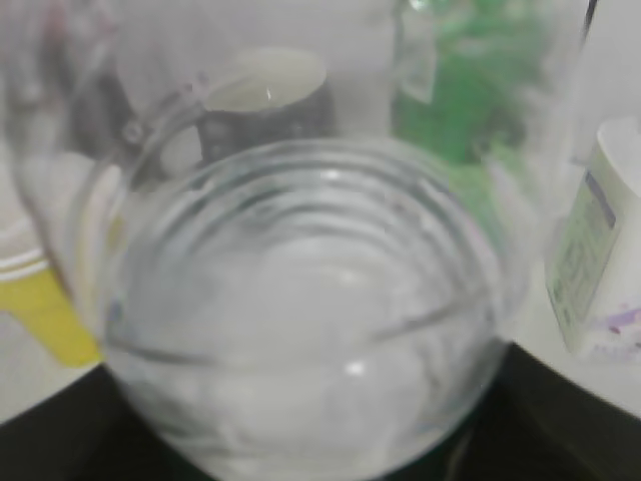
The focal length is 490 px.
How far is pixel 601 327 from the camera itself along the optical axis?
0.213m

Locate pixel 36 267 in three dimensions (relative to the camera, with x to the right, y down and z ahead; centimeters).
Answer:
(-11.2, 1.7, 19.3)

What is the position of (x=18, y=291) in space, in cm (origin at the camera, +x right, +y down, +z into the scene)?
(-12.2, 2.8, 19.9)

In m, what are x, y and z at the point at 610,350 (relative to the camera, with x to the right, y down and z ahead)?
(0.128, 0.057, 0.220)

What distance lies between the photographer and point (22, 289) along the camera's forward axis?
19.9cm

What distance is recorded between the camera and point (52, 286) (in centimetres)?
20.5

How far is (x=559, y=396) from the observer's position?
7.3 cm

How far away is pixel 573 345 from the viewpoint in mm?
228

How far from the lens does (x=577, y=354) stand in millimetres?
226

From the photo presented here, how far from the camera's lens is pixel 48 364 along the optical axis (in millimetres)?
255

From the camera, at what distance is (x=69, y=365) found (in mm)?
250

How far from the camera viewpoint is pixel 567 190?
317 mm
